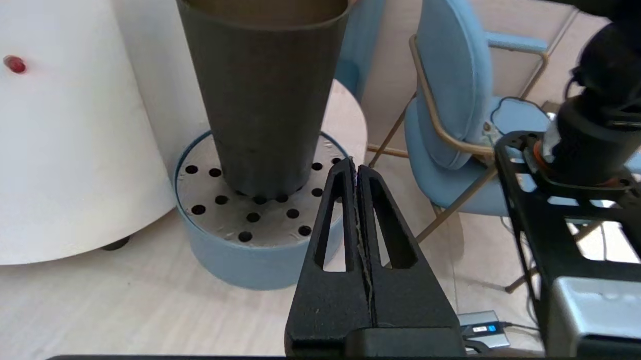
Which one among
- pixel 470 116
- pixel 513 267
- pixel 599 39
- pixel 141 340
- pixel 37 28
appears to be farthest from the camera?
pixel 513 267

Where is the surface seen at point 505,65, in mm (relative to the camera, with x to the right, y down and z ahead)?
(606, -376, 1095)

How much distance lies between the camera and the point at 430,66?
755 millimetres

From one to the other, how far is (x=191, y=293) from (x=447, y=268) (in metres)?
1.037

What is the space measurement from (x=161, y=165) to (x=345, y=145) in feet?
0.621

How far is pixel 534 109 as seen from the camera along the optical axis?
111.0 cm

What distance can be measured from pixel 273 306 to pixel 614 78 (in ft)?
1.156

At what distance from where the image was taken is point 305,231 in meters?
0.198

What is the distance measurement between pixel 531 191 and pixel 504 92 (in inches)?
36.66

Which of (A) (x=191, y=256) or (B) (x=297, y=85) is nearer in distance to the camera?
(B) (x=297, y=85)

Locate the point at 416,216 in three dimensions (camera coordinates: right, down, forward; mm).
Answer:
(340, 128, 1187)

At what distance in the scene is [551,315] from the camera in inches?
11.80

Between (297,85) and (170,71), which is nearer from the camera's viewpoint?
(297,85)

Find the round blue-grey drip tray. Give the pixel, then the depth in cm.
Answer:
(239, 256), 19.2 cm

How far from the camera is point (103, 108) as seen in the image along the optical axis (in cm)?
15.9

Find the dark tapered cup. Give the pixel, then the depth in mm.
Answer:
[260, 100], 148 mm

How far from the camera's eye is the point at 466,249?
1.160 metres

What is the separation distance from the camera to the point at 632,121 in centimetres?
31.7

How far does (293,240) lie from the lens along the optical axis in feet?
0.628
